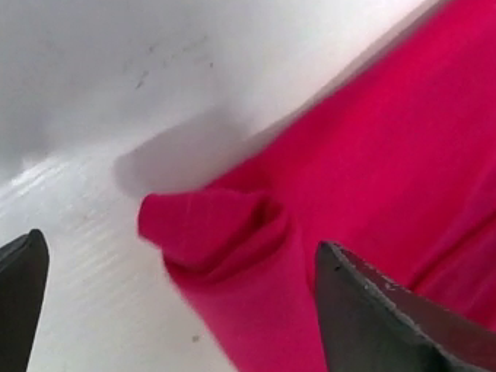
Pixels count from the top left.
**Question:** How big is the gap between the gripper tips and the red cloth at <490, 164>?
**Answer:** Around 16.7cm

